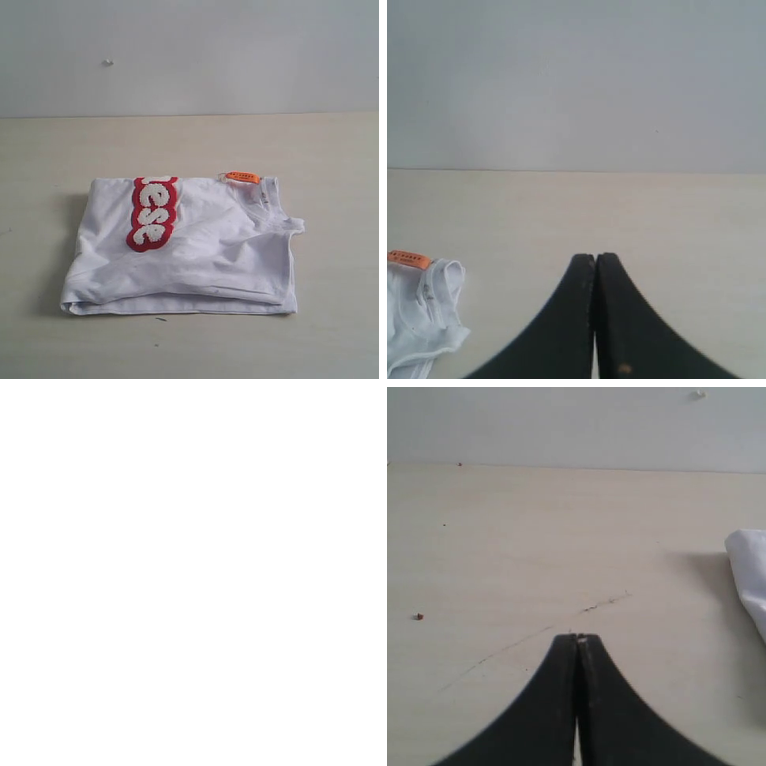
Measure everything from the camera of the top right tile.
Comparing the orange neck tag at (408, 258) with the spot at (457, 21), the object at greater depth is the spot at (457, 21).
In camera coordinates, the spot at (732, 47) has a depth of 50.4 cm.
The distance between the lens and the spot at (762, 249) is 49.7 cm.
The distance from the camera to the spot at (495, 201) comes out to 59.8 cm.
The spot at (610, 151) sits deeper in the scene than the spot at (573, 235), by 10.5 cm.
The camera depth at the spot at (403, 218) is 57.1 cm.
